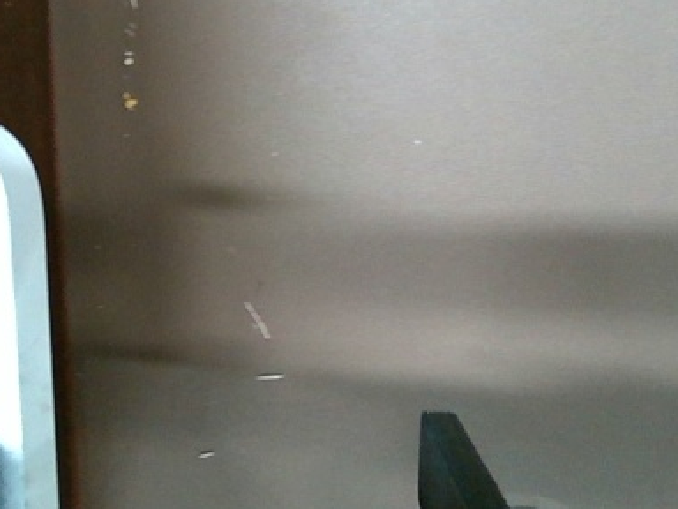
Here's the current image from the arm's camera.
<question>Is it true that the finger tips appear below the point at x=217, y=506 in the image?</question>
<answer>no</answer>
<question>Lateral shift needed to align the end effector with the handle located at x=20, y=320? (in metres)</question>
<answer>0.036m left</answer>
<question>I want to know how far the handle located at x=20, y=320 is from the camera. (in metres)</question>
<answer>0.130m</answer>
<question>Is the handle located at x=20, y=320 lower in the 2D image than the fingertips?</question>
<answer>no</answer>
